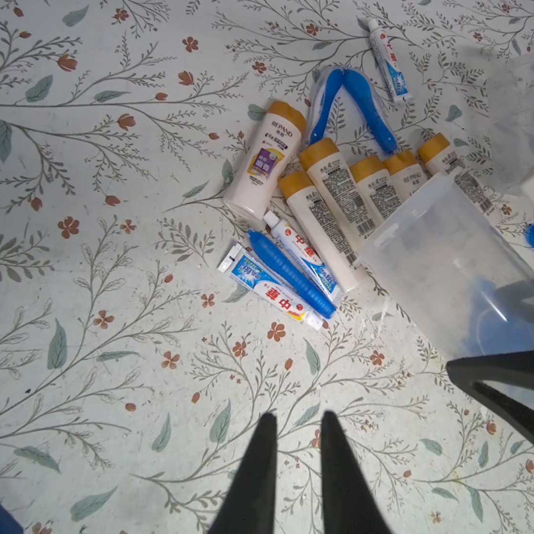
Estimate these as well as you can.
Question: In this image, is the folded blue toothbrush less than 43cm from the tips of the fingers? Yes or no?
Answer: yes

